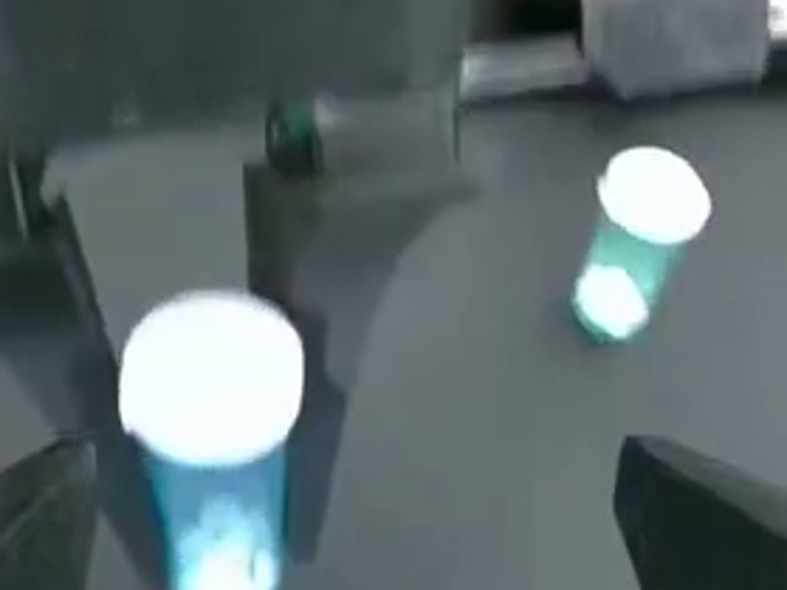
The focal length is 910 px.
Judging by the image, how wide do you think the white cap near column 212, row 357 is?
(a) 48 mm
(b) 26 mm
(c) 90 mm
b
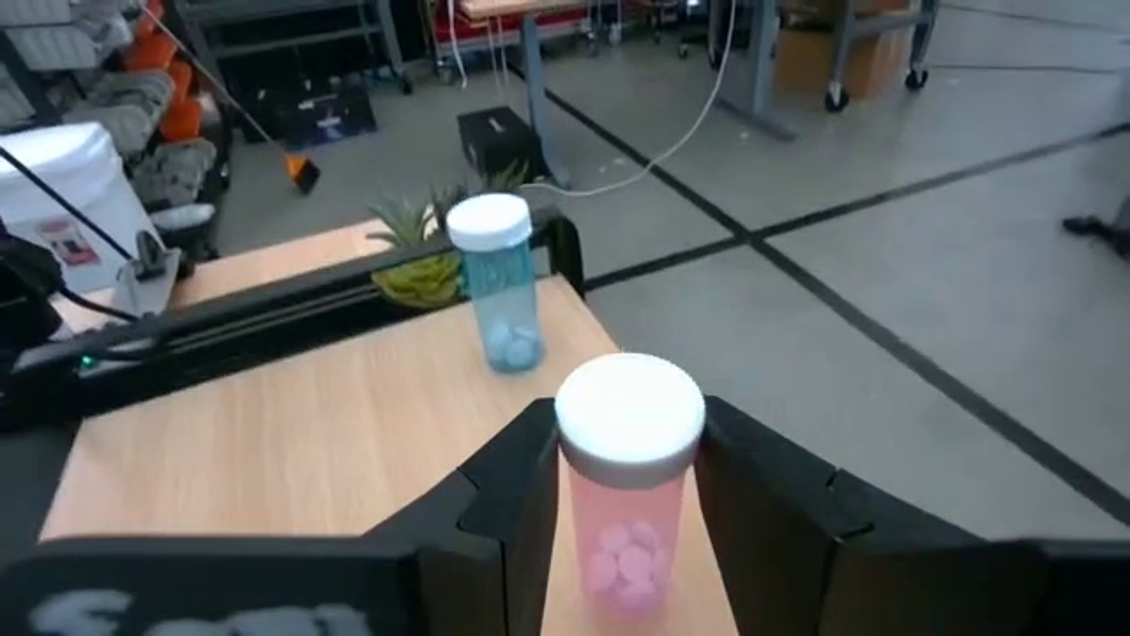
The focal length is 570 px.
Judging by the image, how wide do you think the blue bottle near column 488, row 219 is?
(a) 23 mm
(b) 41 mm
a
